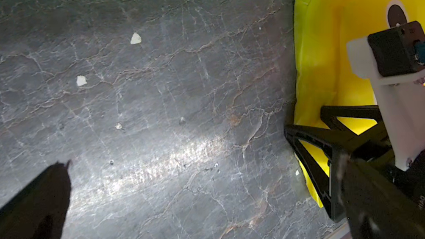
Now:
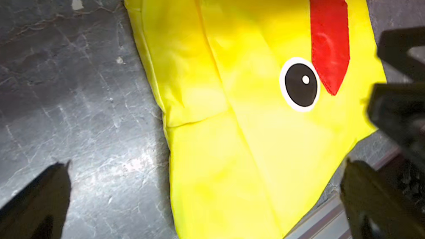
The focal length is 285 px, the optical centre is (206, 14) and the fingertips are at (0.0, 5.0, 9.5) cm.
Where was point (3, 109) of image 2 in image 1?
[19, 178]
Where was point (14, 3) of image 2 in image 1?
[28, 86]
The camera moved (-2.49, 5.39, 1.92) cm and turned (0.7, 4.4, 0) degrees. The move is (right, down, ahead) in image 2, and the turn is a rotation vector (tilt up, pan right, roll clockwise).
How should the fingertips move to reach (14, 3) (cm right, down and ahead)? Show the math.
Match in image 1: (28, 86)
Lens distortion: small
Corrected for the turn = (28, 86) rotated by (-0.7, -4.4, 0) degrees = (-5, 94)
Shift in y = 94 - 3 = 91 px
Pixels from centre = 94 - 14 = 80 px
Depth = (focal length * move down - pixels from centre * move ahead) / shift = (285 * 5.39 - 80 * 1.92) / 91 = (1536.15 - 153.6) / 91 = 1382.55 / 91 = 15.2 cm
Right of the camera = (x - centre x) * depth / focal length = (14 - 206) * 15.2 / 285 = -10.2 cm
Down from the camera = (y - centre y) * depth / focal length = (3 - 14) * 15.2 / 285 = -0.6 cm
From the fingertips = (right, down, depth) - fingertips = (-10.2, -0.6, 15.2) - (0.0, 5.0, 9.5) = (-10.2, -5.6, 5.7) cm
Between the fingers? no
